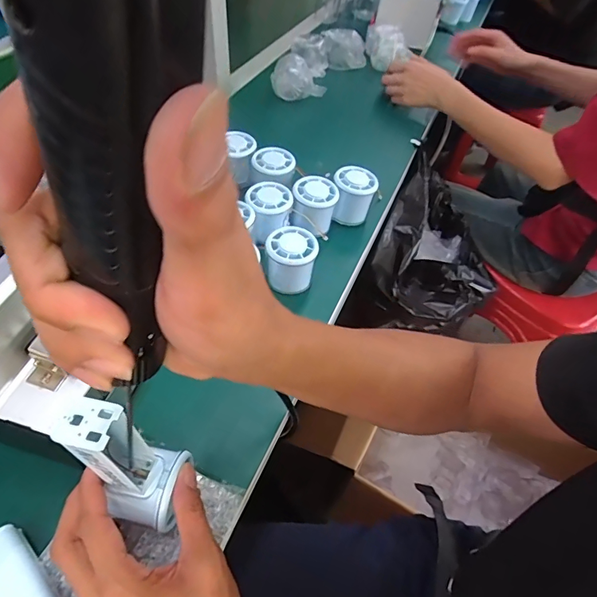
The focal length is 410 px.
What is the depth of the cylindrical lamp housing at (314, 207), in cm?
52.2
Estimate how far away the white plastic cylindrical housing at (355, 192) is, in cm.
54.0
